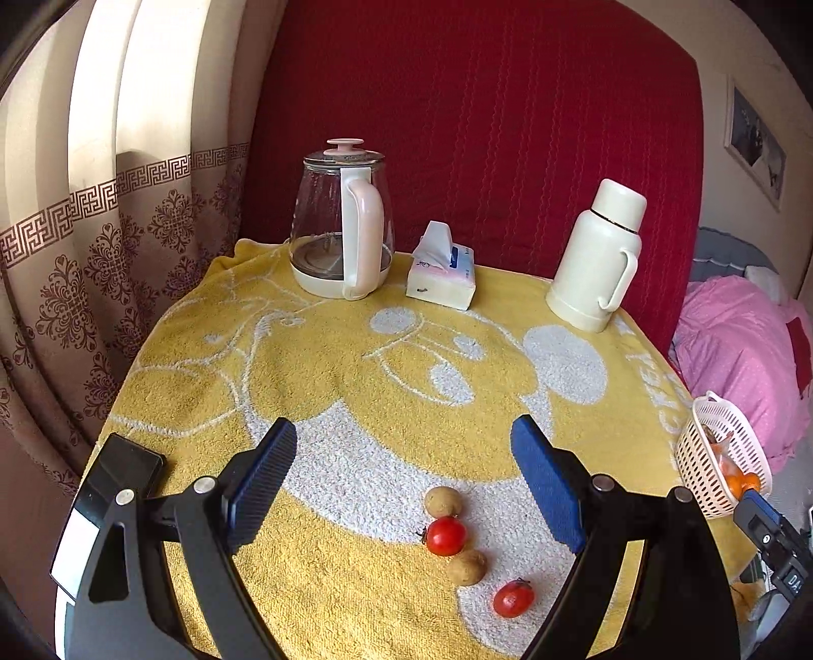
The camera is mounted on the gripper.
Input: If a depth cutoff kept only the closer of the tissue pack and the small red tomato at (444, 537), would the tissue pack be cut out?
(A) yes
(B) no
Output: (A) yes
Input: Which of the small red tomato at (444, 537) or the tissue pack could the wrist camera touch with a shorter straight move?
(A) the tissue pack
(B) the small red tomato
Output: (B) the small red tomato
Input: Suppose a gap were cut just big enough for the tissue pack to drop through. Could the small red tomato at (444, 537) be dropped through it?
(A) yes
(B) no
Output: (A) yes
Input: Would a positive result for the width of the small red tomato at (444, 537) minus the width of the tissue pack indicate a calculation mistake?
(A) yes
(B) no
Output: (A) yes
